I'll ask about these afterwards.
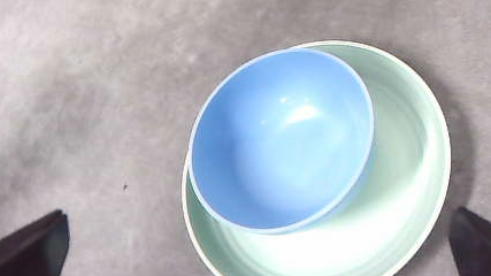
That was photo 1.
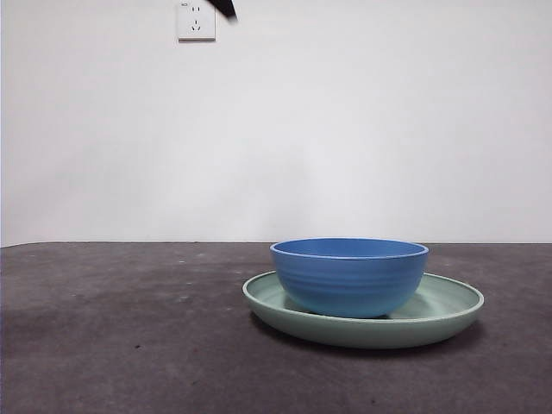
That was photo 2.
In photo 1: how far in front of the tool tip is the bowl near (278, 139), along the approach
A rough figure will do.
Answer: ~267 mm
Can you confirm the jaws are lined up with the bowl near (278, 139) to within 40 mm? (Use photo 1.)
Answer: No
